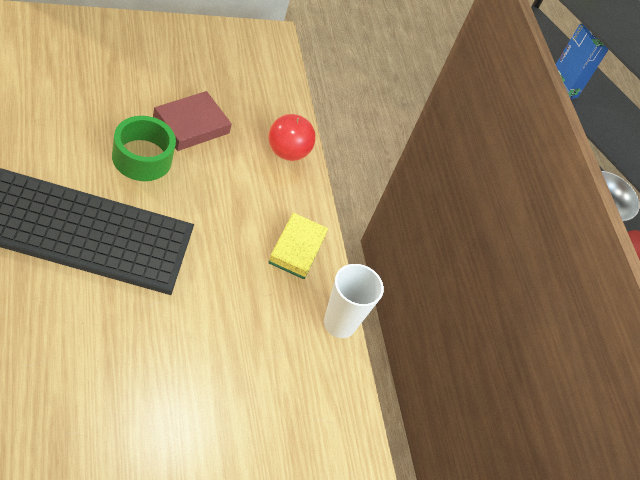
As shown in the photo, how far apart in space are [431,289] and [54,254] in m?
0.929

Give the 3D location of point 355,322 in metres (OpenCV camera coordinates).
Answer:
(0.051, 0.119, 1.381)

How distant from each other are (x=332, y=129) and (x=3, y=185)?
55.36 inches

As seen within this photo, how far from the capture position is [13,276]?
4.429 ft

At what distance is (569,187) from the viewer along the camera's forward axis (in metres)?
1.538

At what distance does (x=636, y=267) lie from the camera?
4.542ft

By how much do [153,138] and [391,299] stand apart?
909mm

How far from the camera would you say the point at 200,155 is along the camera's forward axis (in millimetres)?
1566

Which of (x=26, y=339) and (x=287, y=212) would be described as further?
(x=287, y=212)

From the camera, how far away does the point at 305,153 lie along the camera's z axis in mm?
1575

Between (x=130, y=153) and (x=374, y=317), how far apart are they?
104.0cm

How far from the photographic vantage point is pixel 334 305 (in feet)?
4.485

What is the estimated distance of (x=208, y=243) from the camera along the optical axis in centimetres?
146.6

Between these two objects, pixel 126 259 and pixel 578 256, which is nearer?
pixel 126 259

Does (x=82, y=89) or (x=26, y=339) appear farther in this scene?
(x=82, y=89)

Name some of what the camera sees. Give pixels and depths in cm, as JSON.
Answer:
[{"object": "sponge", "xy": [298, 246], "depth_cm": 147.3}]

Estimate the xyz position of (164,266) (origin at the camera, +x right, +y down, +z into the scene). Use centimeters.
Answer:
(-22.8, 3.9, 140.1)

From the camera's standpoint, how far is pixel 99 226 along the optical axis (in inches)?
55.70
